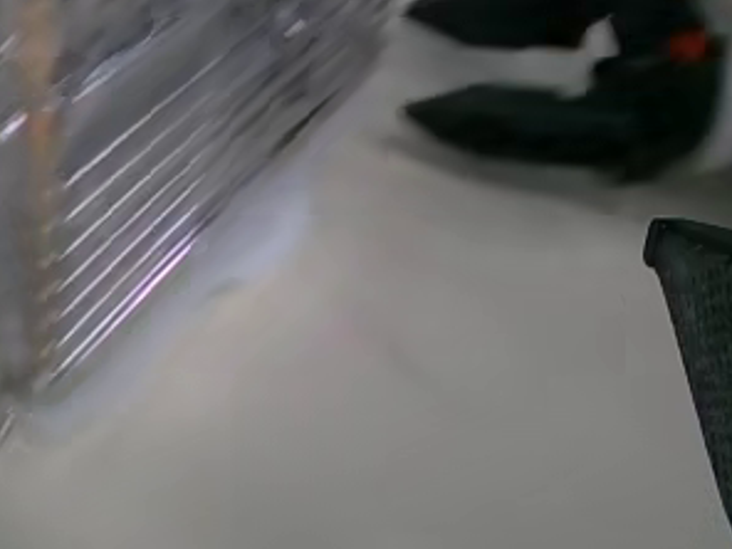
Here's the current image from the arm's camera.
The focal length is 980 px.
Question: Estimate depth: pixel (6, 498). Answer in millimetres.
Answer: 226mm

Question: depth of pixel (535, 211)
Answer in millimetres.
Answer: 345mm

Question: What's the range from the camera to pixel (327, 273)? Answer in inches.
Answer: 11.9in

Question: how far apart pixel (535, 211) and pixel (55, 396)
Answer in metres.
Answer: 0.177m

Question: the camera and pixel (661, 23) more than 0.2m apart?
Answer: yes

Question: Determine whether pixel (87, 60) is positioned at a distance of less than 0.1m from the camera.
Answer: no

